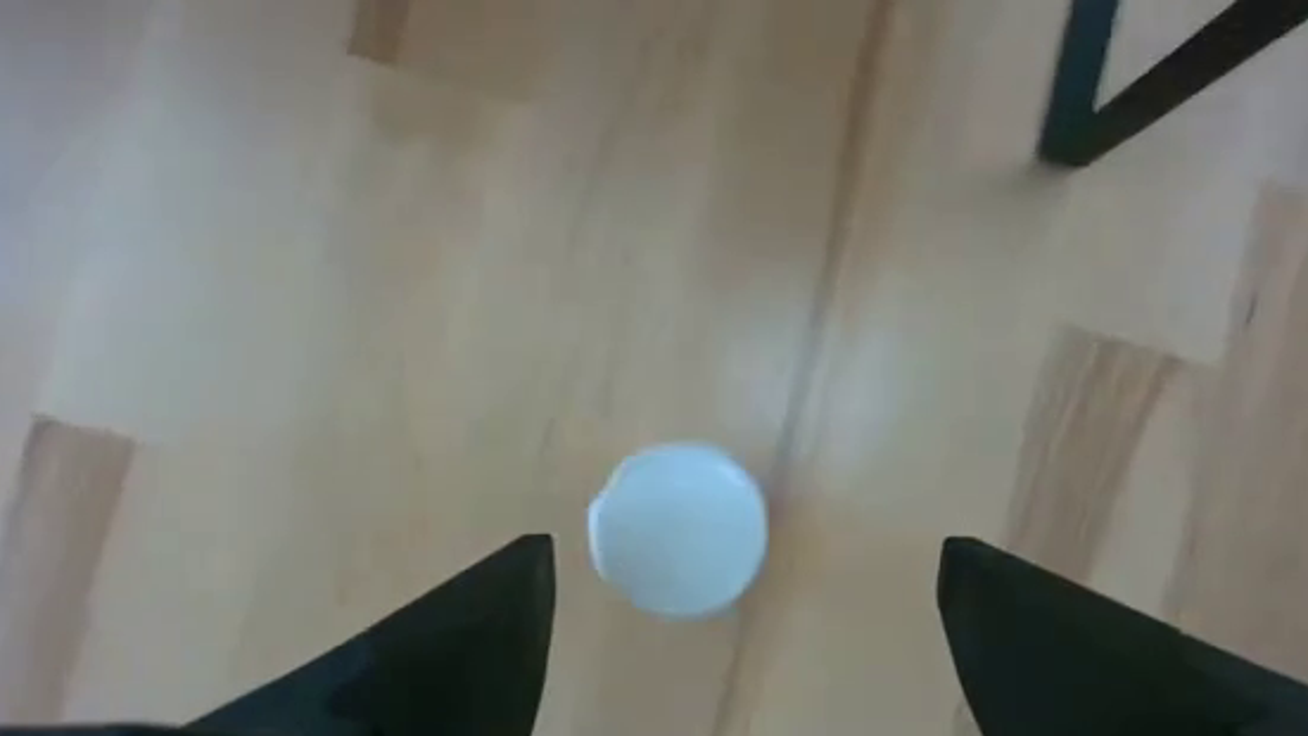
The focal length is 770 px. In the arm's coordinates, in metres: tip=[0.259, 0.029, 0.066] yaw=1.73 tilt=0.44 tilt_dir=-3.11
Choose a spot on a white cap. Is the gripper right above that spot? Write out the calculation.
White cap: at (675, 528)
Where the gripper would land: (750, 567)
Offset right in the picture ≈ -0.011 m
Offset up in the picture ≈ 0.006 m
Picture right, in the arm's axes = (cos(yaw), sin(yaw)) = (cos(1.73), sin(1.73)) = (-0.159, 0.987)
Picture up, in the arm's axes = (-sin(yaw), cos(yaw)) = (-0.987, -0.159)
Move = offset right × picture right + offset up × picture up = -0.011 × (-0.159, 0.987) + 0.006 × (-0.987, -0.159) = (-0.004, -0.012) m
Target = tip + move = (0.259, 0.029) + (-0.004, -0.012) = (0.255, 0.017) m
Length of the move = √((-0.004)² + (-0.012)²) = 0.013 m
Lined up (within 0.02 m)? 0.013 < 0.02, so yes
